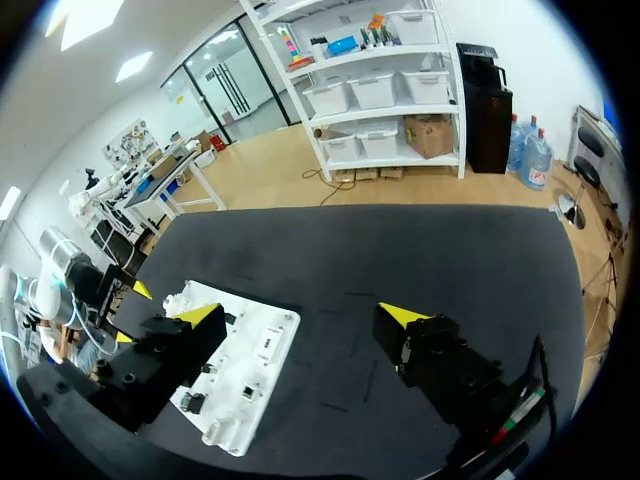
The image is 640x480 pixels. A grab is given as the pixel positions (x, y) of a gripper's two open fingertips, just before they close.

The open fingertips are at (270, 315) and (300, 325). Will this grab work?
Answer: No

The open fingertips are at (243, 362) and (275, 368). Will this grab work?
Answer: No

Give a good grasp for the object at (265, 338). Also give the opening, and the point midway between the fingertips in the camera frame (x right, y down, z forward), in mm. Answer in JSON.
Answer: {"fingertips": [[260, 363], [285, 323]], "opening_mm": 70, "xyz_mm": [-49, 151, 261]}

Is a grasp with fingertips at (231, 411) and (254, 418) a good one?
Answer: No

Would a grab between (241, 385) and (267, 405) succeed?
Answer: Yes

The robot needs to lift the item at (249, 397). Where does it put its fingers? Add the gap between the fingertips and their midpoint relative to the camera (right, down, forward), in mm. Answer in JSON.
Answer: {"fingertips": [[238, 390], [274, 397]], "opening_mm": 59, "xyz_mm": [-71, 213, 215]}

